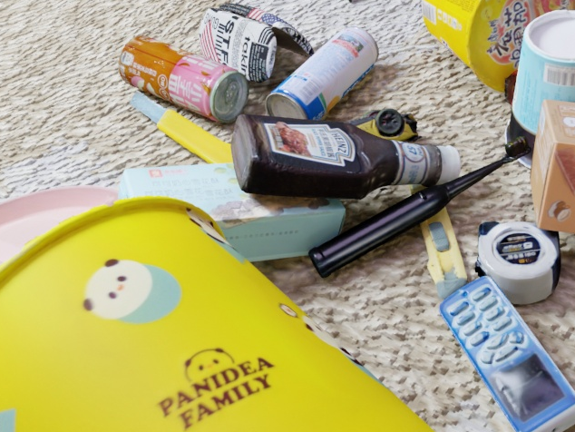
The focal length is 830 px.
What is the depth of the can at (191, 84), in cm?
88.3
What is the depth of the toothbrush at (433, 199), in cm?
69.9
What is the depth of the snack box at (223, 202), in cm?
68.5
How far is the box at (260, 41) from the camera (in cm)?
91.2
